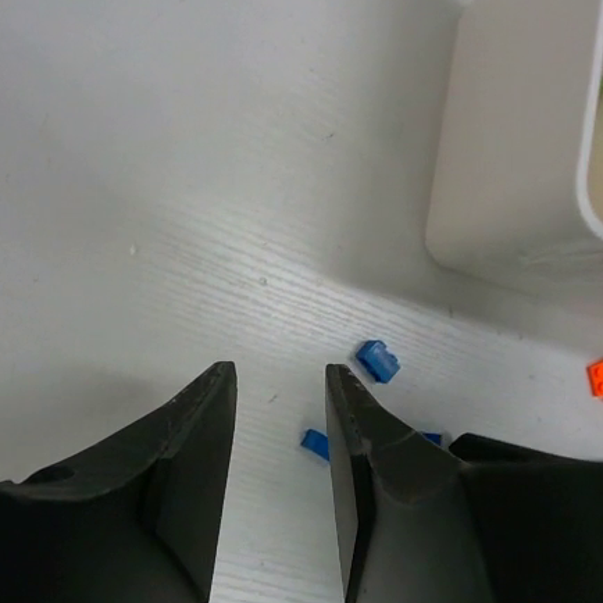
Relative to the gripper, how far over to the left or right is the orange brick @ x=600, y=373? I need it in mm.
right 156mm
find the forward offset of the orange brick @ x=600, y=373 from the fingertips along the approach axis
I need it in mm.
about 69mm
